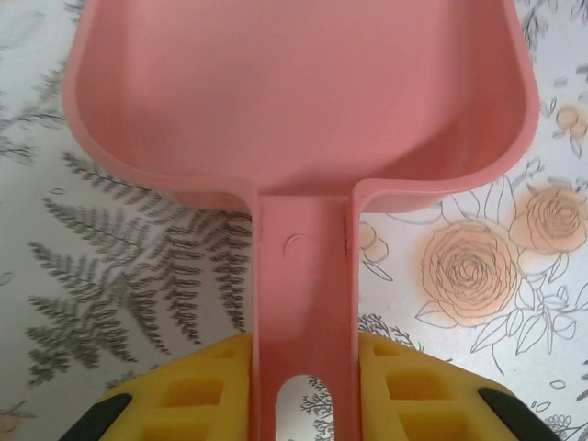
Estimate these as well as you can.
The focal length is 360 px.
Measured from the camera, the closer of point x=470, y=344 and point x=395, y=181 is point x=395, y=181.
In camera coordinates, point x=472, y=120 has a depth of 123 millimeters.
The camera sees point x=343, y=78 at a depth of 130 millimeters.
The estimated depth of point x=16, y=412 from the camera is 134 millimeters.
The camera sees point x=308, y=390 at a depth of 134 millimeters.
